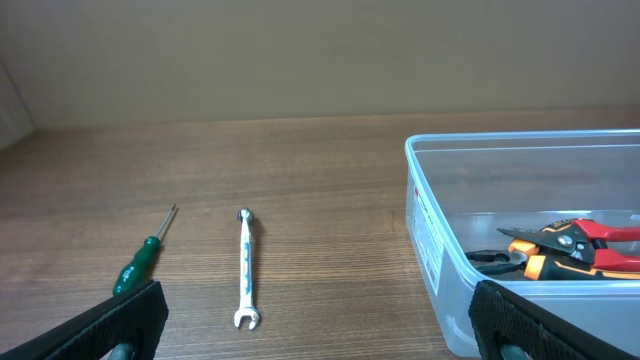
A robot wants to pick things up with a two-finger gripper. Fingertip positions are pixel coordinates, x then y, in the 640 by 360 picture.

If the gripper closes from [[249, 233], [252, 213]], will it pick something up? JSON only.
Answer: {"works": false, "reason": "finger_hits_object"}

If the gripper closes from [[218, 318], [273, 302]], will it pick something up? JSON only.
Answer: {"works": false, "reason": "slips"}

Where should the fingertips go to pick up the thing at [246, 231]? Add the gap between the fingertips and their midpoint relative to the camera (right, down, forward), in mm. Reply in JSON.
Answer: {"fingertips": [[231, 265], [263, 260]], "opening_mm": 31, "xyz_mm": [-72, 80, 315]}

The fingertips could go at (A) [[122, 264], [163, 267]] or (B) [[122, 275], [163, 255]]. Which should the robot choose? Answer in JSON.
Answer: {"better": "A", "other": "slips"}

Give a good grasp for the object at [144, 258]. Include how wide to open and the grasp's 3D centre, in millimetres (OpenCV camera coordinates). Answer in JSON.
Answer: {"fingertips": [[124, 264], [162, 265]], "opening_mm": 38, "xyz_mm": [-175, 83, 318]}

